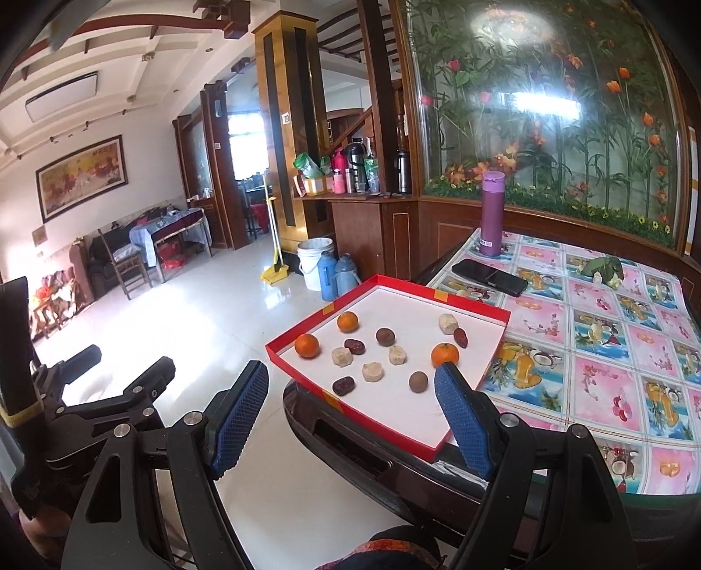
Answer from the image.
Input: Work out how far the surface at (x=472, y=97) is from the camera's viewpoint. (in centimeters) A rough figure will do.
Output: Its depth is about 113 centimeters.
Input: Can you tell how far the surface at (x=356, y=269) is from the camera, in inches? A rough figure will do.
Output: 73 inches or so.
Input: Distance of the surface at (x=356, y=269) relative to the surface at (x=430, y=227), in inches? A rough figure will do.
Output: Close to 23 inches.
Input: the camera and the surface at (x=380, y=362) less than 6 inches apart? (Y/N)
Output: N
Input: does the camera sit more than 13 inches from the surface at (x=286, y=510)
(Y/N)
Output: Y
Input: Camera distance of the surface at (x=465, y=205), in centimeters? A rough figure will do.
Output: I'd say 141 centimeters.
